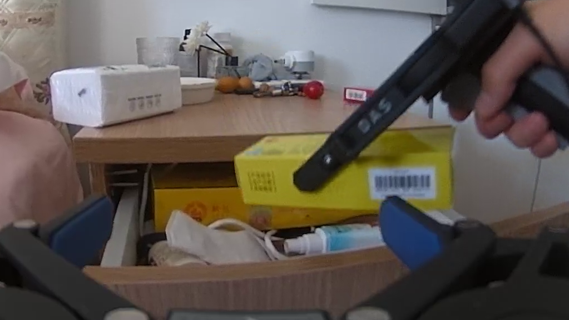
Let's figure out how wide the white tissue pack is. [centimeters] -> 6
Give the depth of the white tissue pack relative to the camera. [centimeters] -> 40
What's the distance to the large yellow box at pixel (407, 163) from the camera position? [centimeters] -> 24
